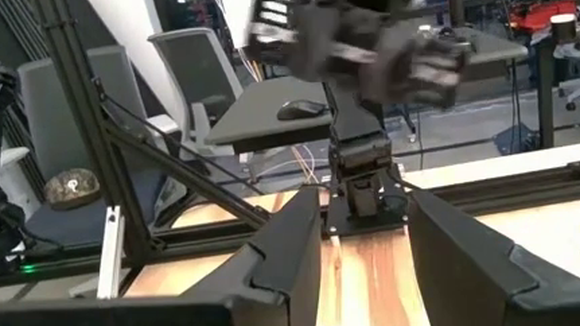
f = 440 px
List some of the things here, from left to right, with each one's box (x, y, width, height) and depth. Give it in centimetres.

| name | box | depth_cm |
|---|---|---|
| gray office chair | [19, 46, 167, 199] | 182.9 |
| gray office chair | [148, 28, 94, 127] | 216.4 |
| gray desk | [206, 77, 126, 77] | 110.1 |

